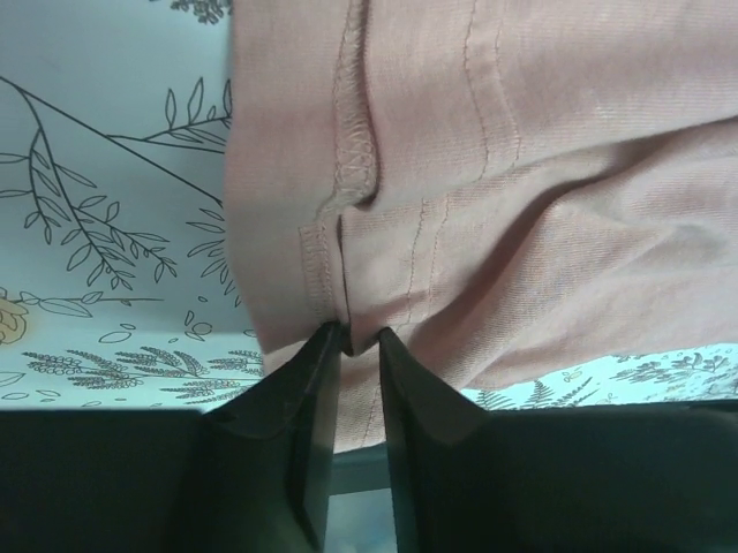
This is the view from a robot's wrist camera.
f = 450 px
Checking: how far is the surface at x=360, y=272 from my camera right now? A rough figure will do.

5in

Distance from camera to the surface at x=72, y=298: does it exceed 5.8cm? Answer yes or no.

yes

